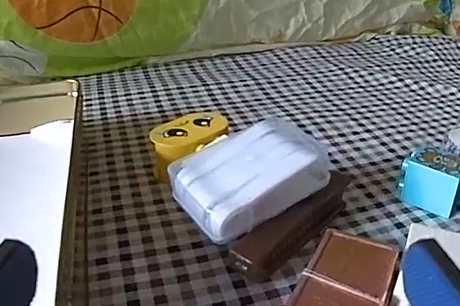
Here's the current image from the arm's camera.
The brown bar is fixed in place; which horizontal direction should the blue bear cube near x=437, y=180 be shifted to reach it?
Answer: left
Answer farther or closer: relative to the camera, which way must the open gold tin near x=69, y=201 move to reach the yellow face block near x=188, y=133?
Answer: farther
To bring the blue bear cube near x=437, y=180 to the yellow face block near x=188, y=133, should the robot move it toward the left or the right side of the image?
Answer: left
Horizontal direction for moving the yellow face block near x=188, y=133 to the open gold tin near x=69, y=201? (left/right)
Answer: left
Which way along the image's horizontal axis does the white ribbed case near x=249, y=180 need to go to meet the open gold tin near x=69, y=201? Reply with left or right.
Answer: left
